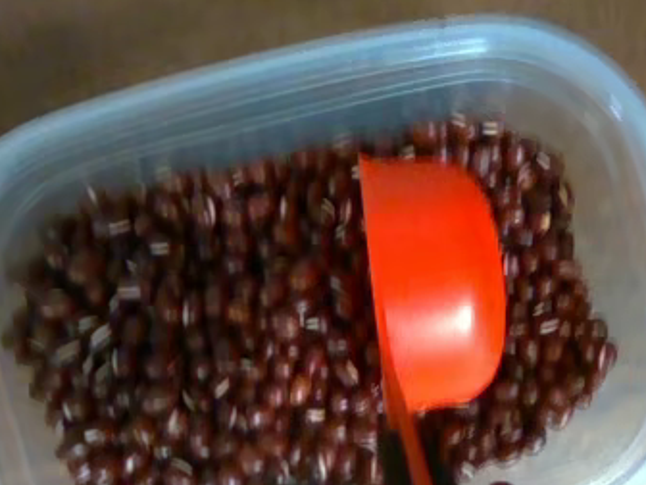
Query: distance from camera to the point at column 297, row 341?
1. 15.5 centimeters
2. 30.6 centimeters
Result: 1.
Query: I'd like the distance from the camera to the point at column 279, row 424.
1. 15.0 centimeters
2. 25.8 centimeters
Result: 1.
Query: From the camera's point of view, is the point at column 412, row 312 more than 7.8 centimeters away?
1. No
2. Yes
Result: 2.
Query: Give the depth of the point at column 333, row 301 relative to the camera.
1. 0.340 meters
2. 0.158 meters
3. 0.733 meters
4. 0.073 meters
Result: 2.
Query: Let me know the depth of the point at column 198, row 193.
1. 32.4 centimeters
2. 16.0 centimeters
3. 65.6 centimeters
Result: 2.
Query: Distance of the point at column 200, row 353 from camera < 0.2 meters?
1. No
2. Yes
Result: 2.
